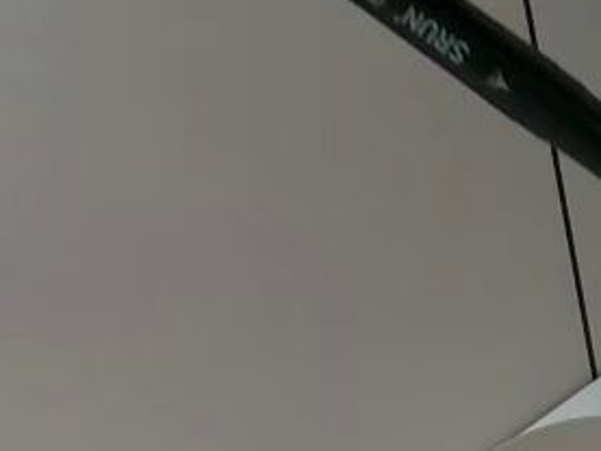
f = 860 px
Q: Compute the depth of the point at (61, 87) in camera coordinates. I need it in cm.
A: ~32.4 cm
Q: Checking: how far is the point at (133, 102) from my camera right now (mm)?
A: ~341 mm
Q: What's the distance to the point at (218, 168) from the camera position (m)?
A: ~0.366 m
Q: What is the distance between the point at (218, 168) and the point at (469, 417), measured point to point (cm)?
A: ~20.8 cm
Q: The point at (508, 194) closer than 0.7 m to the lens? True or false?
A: true
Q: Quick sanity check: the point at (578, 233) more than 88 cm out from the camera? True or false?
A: false
